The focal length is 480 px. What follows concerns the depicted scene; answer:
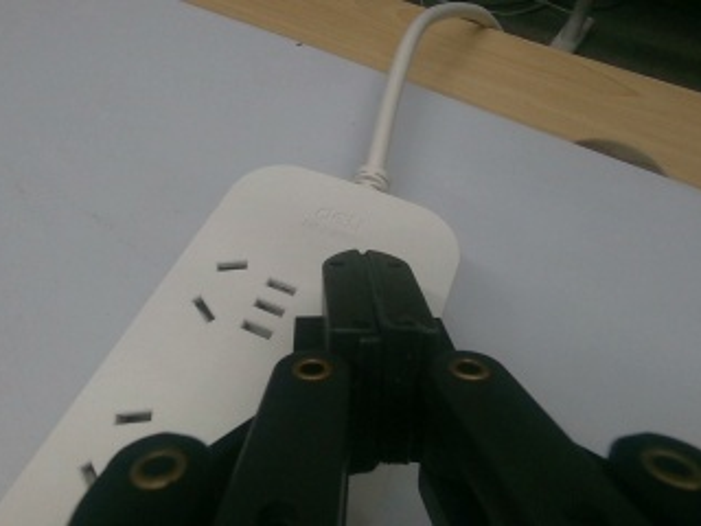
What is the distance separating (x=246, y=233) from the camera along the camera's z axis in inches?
4.77

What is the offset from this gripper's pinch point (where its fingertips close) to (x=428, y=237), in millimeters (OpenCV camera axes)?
(21, -15, 12)

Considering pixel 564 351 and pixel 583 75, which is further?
pixel 583 75

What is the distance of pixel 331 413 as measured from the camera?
61mm

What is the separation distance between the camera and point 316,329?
0.086 meters

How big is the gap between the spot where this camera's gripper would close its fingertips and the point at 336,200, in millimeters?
31

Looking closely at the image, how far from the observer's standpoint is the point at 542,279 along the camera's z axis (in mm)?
157

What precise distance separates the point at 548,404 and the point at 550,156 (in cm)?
9.8

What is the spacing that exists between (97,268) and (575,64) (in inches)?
9.66

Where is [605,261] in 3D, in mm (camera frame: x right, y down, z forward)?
(83, 0, 163)

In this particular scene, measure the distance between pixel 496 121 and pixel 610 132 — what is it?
66 millimetres

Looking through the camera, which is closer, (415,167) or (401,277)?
(401,277)

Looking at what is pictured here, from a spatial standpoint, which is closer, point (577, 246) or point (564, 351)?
point (564, 351)

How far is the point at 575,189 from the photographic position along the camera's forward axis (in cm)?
17.9

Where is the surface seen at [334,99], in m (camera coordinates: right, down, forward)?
(-0.007, -0.066, 0.192)

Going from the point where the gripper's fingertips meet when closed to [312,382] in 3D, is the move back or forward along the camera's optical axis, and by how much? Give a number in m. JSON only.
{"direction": "back", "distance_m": 0.046}

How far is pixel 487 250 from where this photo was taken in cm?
16.2

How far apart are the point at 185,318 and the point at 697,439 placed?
0.446ft

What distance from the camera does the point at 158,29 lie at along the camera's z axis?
0.702 ft

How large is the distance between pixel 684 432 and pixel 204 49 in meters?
0.221

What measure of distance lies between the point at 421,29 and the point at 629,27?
138.9cm

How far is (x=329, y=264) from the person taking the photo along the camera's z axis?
10.1 cm

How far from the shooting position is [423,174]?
0.177m

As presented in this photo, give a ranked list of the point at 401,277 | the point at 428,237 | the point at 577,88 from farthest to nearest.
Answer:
the point at 577,88, the point at 428,237, the point at 401,277

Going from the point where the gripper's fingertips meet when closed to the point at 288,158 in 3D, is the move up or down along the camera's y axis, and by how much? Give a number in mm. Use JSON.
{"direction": "up", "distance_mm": 46}

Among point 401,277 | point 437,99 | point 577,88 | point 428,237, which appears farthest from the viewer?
point 577,88

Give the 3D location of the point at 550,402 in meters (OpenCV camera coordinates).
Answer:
(0.054, 0.038, 0.135)
